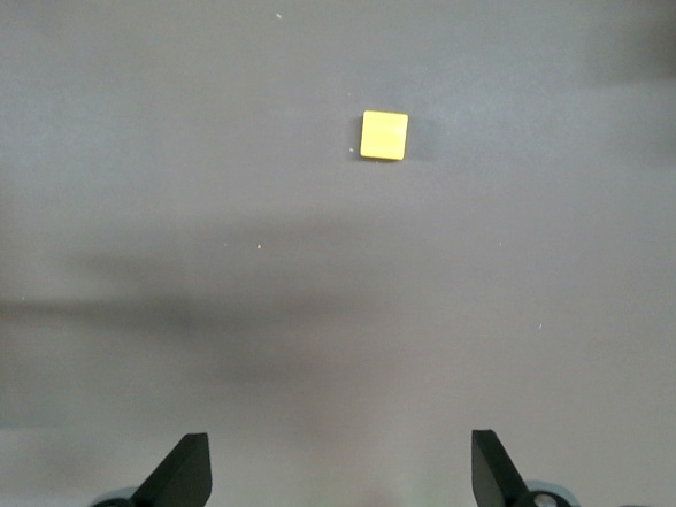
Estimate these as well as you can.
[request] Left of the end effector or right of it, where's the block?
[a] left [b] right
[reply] b
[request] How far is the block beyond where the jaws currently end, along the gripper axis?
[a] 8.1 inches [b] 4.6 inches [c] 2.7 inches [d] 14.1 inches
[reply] d
